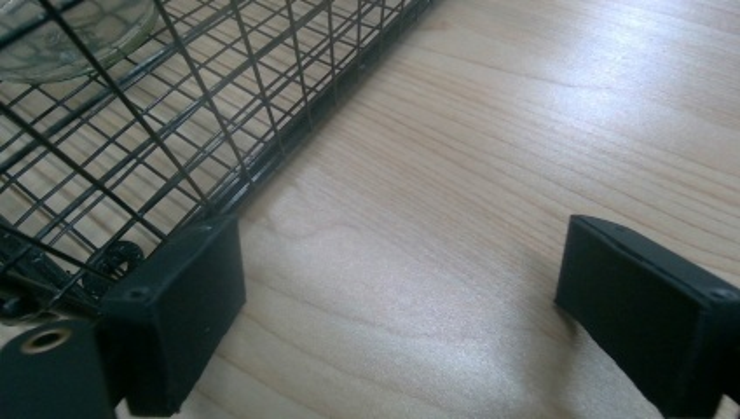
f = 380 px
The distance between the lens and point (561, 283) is 3.8 inches.
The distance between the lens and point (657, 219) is 4.4 inches.
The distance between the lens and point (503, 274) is 4.1 inches.
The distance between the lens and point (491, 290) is 4.0 inches.
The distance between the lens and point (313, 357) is 3.7 inches.
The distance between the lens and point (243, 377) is 3.6 inches.
